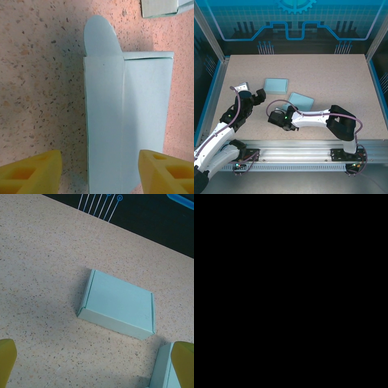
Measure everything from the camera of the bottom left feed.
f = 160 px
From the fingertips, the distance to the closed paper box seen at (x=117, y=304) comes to 23 centimeters.
